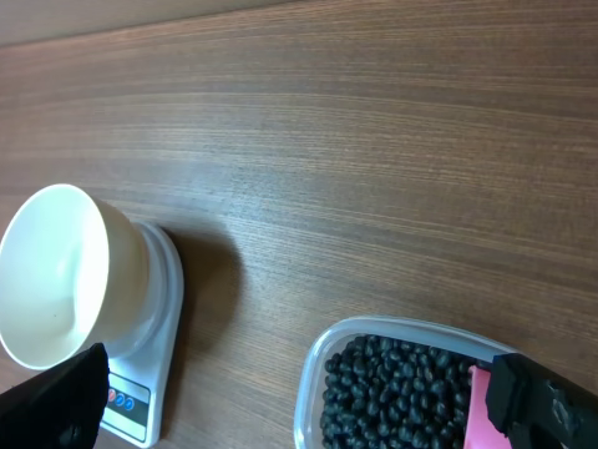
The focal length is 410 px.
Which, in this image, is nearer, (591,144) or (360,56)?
(591,144)

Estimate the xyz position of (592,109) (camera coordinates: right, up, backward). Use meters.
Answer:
(0.210, 0.082, -0.282)

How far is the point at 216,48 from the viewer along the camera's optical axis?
0.457 meters

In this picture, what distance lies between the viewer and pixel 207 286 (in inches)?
16.17

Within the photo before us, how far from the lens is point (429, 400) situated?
25.1 centimetres

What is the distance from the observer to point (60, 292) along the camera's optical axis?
17.02 inches

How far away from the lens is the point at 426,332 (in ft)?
0.803

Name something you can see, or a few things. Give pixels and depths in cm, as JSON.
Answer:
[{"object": "beans", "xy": [400, 389], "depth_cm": 25.9}]

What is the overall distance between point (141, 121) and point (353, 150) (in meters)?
0.281

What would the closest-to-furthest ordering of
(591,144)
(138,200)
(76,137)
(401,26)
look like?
(591,144)
(401,26)
(138,200)
(76,137)

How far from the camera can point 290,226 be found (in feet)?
1.240

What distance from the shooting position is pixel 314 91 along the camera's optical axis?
0.389 meters

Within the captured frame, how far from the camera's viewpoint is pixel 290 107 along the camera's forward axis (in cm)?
39.8

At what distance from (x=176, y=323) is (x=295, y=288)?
0.434 ft

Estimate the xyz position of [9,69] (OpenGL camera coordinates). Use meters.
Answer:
(-0.471, 0.253, -0.658)

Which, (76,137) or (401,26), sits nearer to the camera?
(401,26)

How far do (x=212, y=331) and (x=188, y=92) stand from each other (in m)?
0.268

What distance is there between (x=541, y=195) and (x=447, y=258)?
8.0cm
